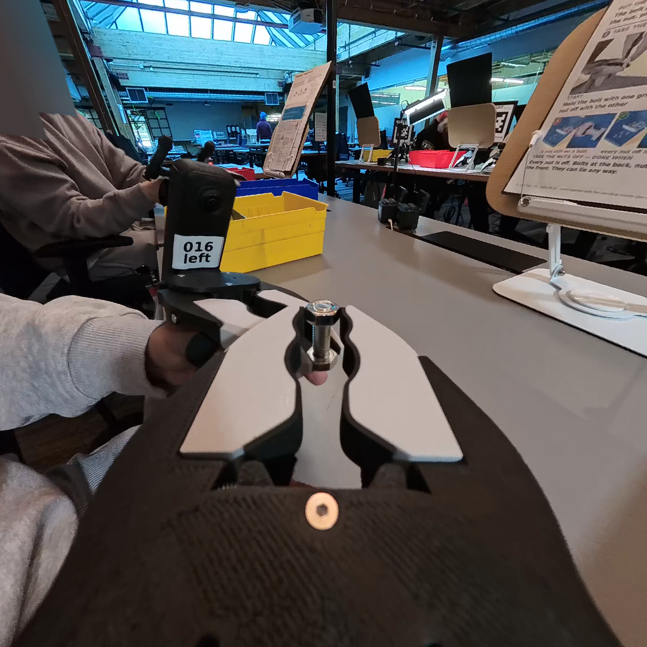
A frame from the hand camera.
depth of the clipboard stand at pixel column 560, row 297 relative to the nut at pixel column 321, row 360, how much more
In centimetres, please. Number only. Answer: 25.9
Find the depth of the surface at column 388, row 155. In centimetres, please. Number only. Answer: 281.5
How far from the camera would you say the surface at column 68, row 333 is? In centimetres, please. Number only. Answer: 23.5
